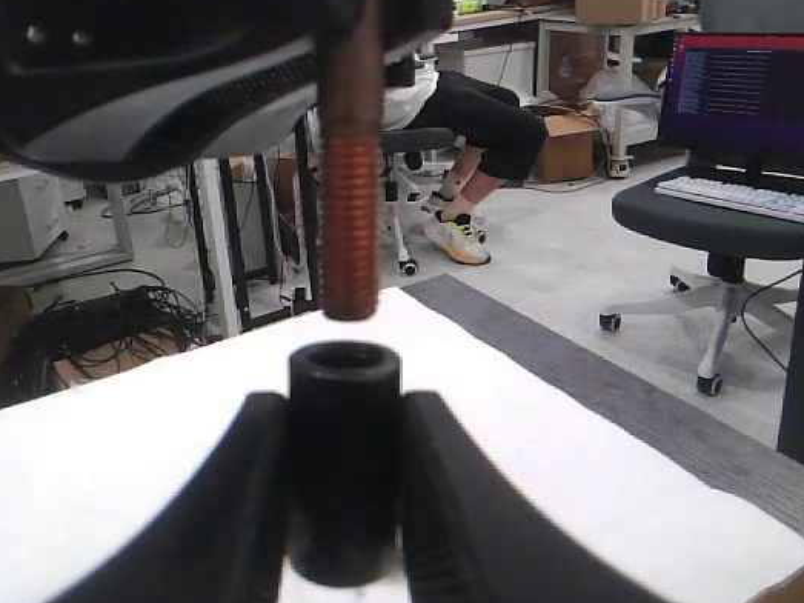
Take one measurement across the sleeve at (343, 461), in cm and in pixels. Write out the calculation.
Actual size ~ 3.5 cm
Opposite edges: (343, 342), (343, 588)
Size in the image = 588 - 342 = 246 px
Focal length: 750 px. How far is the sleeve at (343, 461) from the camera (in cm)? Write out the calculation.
Distance = focal length * actual size / size in the image = 750 * 3.5 / 246 = 10.7 cm
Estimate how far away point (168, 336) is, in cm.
196.4
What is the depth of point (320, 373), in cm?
10.7
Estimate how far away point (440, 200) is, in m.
2.892
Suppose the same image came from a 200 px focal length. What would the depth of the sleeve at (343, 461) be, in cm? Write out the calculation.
Distance = focal length * actual size / size in the image = 200 * 3.5 / 246 = 2.8 cm
